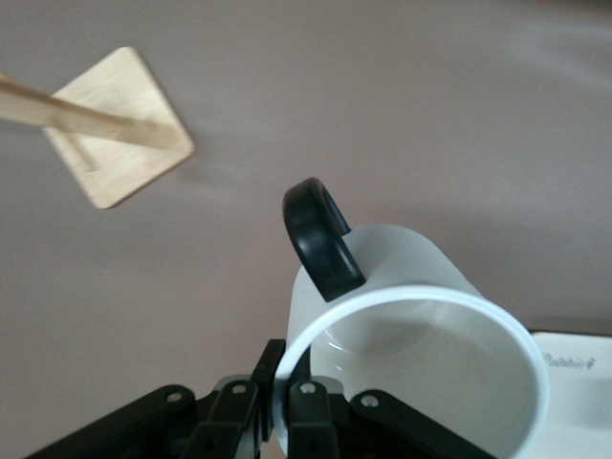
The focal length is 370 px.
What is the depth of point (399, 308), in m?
0.20
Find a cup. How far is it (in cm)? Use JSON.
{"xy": [389, 319], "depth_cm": 20.1}
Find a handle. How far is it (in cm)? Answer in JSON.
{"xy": [316, 224], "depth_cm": 11.2}
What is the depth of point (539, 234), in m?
0.50
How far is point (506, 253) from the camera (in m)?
0.50
